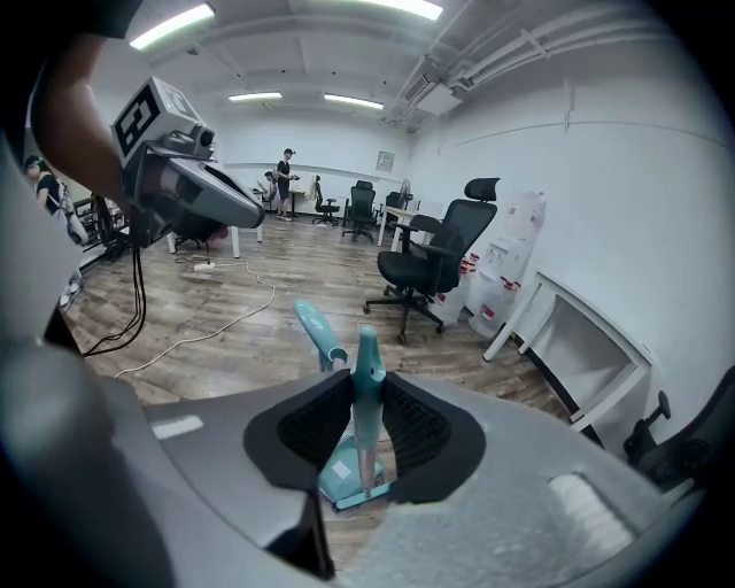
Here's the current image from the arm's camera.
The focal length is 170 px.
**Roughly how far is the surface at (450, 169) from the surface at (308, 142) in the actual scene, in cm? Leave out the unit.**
372.3

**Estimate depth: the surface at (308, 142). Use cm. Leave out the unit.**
365.0

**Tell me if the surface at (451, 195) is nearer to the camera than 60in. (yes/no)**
No.

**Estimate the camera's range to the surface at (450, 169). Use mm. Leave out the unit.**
2394

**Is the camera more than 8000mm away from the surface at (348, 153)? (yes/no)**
No.

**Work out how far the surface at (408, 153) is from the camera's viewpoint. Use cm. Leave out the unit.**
401.4

